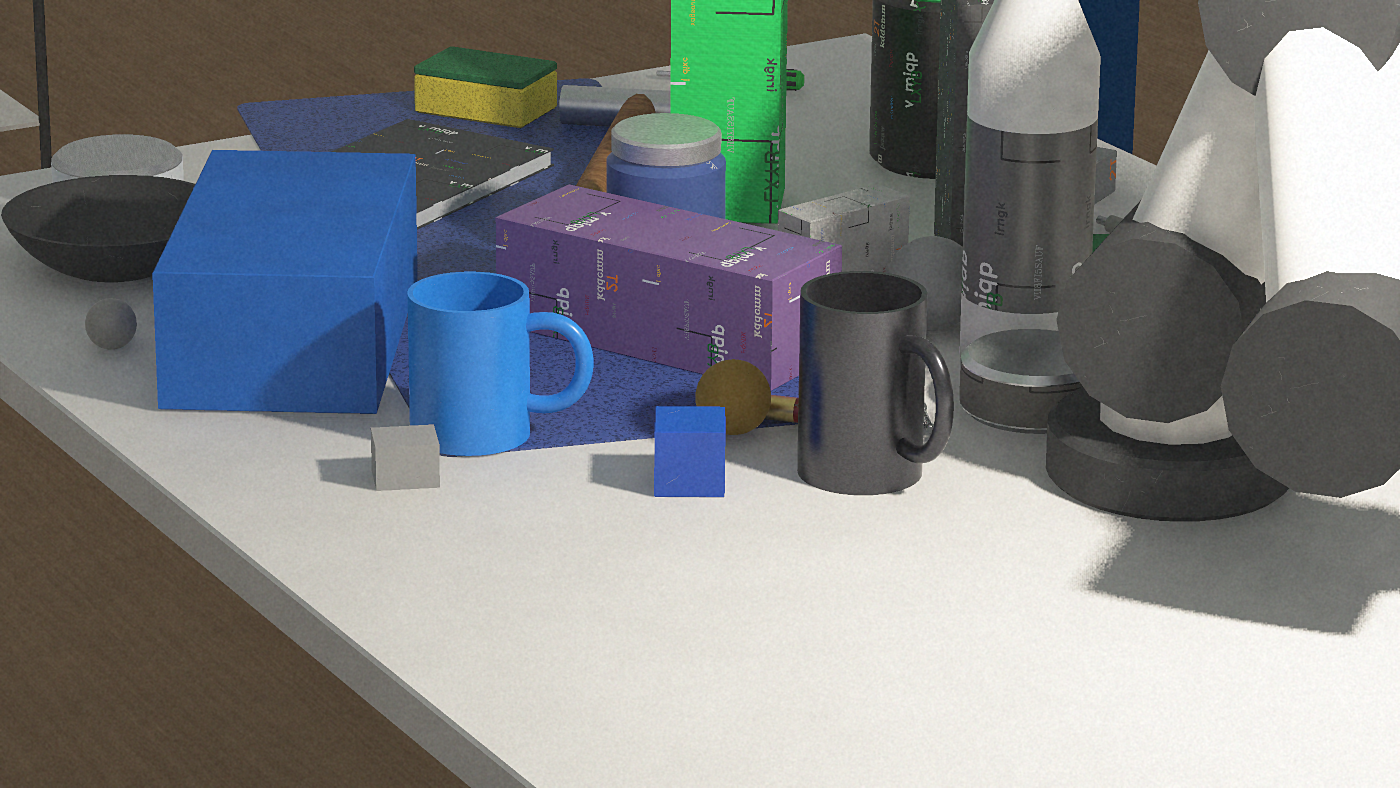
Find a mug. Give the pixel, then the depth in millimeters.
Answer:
[481,361], 2355 millimeters

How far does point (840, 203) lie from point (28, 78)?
9.620ft

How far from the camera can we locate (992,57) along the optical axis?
244.1cm

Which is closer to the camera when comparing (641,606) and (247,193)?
(641,606)

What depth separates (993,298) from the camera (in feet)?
8.16

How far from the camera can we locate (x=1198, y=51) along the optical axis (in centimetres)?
547.9

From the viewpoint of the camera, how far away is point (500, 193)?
280.3 cm

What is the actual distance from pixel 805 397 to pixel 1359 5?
0.38 meters

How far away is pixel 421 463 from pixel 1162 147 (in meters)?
2.88

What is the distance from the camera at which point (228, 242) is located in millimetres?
2453

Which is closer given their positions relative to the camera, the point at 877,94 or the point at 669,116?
the point at 669,116

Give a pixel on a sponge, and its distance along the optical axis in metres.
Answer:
(485, 87), 2.933 metres

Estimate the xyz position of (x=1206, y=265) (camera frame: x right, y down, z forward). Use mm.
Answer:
(267, -68, 2247)

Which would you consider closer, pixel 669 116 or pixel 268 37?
pixel 669 116

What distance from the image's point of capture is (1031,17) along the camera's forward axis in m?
2.43

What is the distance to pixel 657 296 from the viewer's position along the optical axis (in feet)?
8.19

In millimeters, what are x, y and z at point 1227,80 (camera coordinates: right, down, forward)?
(276, -164, 2231)

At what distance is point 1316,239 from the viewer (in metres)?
2.15

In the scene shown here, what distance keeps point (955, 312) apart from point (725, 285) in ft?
0.53
